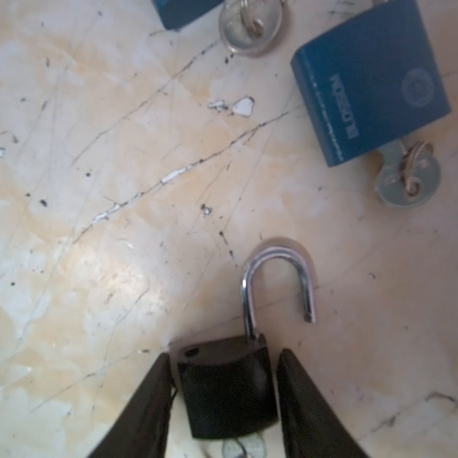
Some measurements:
Q1. Estimate how far from the lens the small silver key at column 251, row 20 is. Answer in m.
A1. 0.076 metres

Q2. The gripper needs to line up with the padlock at column 366, row 70; what side-to-side move does that take (m)?
A2. 0.042 metres to the right

Q3. Where's the small silver key at column 251, row 20 relative to the claw, left or right?
A3. Right

Q4. Determine the axial distance between the fingertips and the padlock at column 366, row 70. Answer in m.
A4. 0.021 metres

